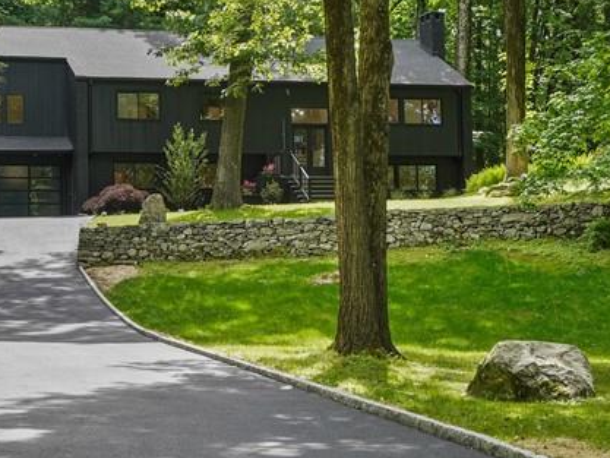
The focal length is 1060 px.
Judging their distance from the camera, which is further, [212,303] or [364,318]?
[212,303]

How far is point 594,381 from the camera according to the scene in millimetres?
13585

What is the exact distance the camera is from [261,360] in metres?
15.1

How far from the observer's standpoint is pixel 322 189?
39324mm

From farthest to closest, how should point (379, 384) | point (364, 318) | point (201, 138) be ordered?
point (201, 138) → point (364, 318) → point (379, 384)

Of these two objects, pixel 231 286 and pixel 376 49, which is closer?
pixel 376 49

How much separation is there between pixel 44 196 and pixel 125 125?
492cm

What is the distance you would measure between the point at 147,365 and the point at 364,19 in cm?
574

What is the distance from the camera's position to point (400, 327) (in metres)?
19.6

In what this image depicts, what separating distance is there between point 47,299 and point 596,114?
491 inches

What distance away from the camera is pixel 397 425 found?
34.7 ft

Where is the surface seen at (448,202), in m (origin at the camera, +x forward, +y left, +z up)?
(28.08, -3.70, 0.71)

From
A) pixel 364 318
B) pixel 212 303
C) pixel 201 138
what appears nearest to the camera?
pixel 364 318

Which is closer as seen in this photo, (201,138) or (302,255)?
(302,255)

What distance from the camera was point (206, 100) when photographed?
39907 mm

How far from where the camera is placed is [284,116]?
40.8 meters

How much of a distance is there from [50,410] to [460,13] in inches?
1388

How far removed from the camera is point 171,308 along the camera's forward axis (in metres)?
20.9

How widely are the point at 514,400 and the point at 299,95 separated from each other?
30222 mm

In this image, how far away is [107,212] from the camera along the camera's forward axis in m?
35.2

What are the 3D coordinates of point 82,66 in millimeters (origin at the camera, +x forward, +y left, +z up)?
(38687, 8239, 6016)

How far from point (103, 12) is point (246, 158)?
518 inches

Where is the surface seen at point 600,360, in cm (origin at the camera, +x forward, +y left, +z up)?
(1644, -439, -195)
